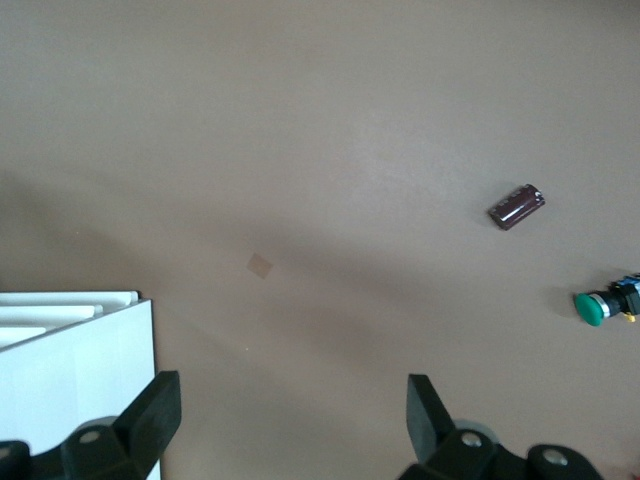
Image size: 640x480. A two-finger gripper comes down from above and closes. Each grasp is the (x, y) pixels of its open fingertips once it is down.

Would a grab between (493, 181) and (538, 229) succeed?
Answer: Yes

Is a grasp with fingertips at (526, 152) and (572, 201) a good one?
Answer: No

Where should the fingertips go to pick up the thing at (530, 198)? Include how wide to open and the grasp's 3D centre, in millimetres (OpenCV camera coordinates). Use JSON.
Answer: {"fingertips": [[500, 190], [528, 224]], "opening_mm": 51, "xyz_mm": [221, -40, 445]}

